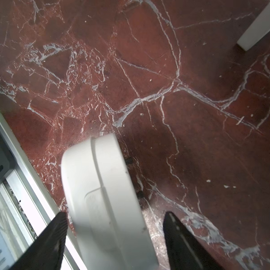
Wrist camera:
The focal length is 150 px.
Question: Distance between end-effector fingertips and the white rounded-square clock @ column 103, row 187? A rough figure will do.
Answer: 3 centimetres

